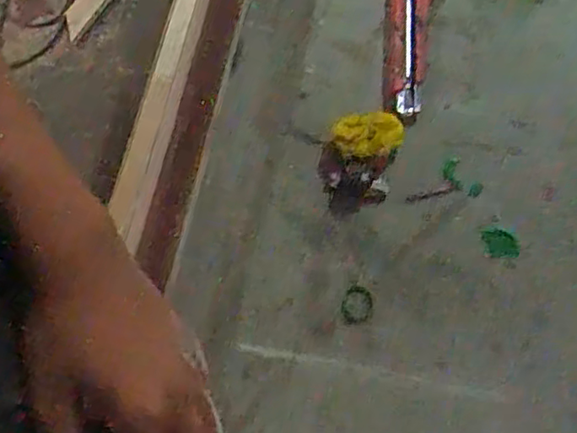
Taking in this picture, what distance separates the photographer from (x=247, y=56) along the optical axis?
49.3cm

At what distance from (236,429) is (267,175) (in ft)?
0.57

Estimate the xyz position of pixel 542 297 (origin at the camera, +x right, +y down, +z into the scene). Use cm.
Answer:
(16.7, 5.3, 42.5)

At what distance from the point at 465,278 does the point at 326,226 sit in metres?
0.10

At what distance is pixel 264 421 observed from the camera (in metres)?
0.40

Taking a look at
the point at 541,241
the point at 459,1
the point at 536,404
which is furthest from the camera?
the point at 459,1

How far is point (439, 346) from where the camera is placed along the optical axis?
41.9 centimetres

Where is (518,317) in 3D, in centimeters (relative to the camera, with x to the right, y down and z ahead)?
(15.0, 6.6, 42.3)

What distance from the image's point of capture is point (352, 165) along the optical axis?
1.497 feet

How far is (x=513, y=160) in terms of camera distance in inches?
18.28

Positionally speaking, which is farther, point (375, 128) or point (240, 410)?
point (375, 128)

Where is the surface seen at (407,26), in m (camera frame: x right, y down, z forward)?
(0.094, -0.149, 0.505)

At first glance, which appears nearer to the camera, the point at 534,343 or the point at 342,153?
the point at 534,343

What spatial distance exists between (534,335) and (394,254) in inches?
4.04

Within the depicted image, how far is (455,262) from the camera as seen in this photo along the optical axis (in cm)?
44.1

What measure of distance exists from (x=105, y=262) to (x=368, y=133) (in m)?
0.21

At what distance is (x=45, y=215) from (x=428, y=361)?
9.94 inches

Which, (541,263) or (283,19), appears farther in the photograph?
(283,19)

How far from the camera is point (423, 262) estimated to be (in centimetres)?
44.2

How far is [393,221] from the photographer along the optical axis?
44.9 cm

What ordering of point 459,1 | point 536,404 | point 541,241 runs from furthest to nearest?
point 459,1 → point 541,241 → point 536,404

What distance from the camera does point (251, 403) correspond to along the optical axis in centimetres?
40.4

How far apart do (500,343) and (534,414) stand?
46 mm
